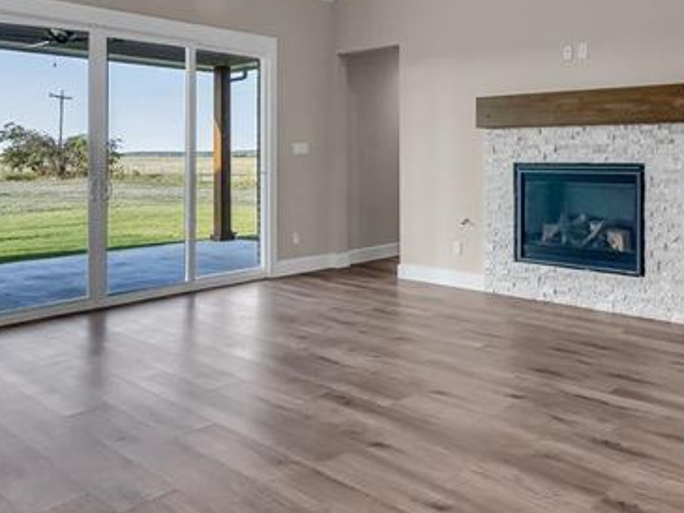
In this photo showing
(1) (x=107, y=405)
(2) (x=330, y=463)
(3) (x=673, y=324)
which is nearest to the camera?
(2) (x=330, y=463)

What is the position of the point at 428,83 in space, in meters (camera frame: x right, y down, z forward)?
(0.87, -1.74, 6.47)

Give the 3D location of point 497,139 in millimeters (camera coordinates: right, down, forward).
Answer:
(1423, -1082, 5959)

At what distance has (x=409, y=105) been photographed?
21.9 feet

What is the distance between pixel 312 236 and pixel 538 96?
3.06 metres

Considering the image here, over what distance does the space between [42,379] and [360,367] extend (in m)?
1.83

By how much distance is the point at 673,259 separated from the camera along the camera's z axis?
197 inches

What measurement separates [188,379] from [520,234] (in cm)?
322

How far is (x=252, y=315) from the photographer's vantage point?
5.56 meters

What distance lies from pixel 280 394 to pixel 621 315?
2.97 metres

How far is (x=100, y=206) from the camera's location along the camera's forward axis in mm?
5728

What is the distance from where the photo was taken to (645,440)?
122 inches

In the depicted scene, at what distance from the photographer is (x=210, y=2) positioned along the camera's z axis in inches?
246

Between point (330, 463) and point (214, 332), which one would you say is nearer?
point (330, 463)

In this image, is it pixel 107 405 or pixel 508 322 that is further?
pixel 508 322

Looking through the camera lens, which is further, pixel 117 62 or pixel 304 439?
pixel 117 62

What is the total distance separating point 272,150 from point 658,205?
3.77 m

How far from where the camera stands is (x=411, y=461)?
2964 mm

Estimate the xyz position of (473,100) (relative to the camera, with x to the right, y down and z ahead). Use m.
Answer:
(1.25, -1.49, 6.14)

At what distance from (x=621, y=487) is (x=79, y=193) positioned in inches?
182

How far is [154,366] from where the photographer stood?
4297 millimetres

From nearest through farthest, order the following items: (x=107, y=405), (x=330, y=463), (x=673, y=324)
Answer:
(x=330, y=463) < (x=107, y=405) < (x=673, y=324)

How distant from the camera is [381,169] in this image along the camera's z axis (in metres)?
8.23
